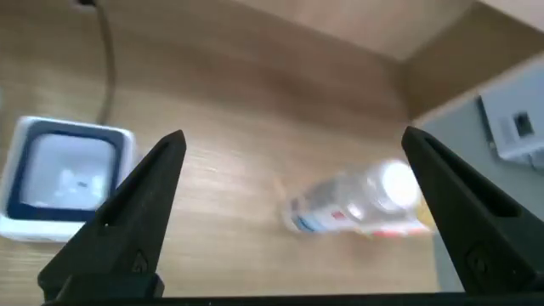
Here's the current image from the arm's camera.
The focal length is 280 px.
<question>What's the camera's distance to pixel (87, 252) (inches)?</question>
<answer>2.6 in</answer>
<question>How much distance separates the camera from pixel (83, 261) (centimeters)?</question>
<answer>6.4 cm</answer>
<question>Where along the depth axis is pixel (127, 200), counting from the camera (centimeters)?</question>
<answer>8.1 cm</answer>
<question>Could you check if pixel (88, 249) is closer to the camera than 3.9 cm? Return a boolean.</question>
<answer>false</answer>
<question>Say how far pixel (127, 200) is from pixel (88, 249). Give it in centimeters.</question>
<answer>1.8 cm</answer>
